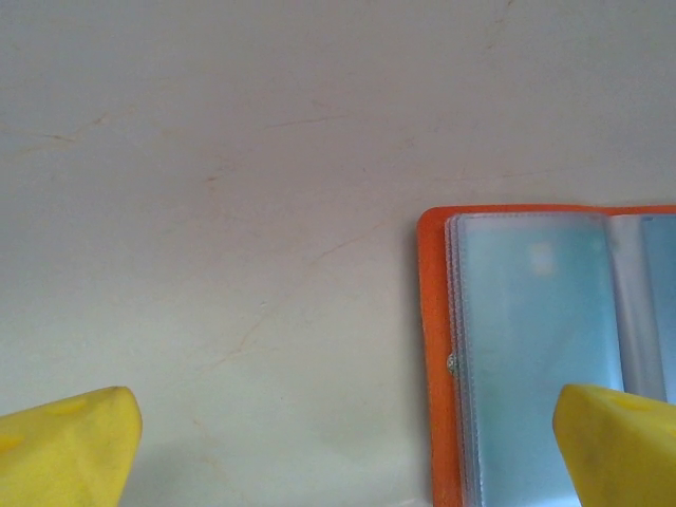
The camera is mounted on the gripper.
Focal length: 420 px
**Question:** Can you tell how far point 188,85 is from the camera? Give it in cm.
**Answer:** I'd estimate 14.2cm.

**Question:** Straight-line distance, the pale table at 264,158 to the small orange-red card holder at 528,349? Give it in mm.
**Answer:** It's about 107mm.

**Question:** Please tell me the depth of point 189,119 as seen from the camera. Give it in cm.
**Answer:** Its depth is about 14.1cm.

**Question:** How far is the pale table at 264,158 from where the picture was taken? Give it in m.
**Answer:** About 0.143m.

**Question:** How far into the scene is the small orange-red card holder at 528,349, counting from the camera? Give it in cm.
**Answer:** Roughly 13.3cm.

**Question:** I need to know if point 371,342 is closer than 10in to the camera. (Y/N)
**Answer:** Y

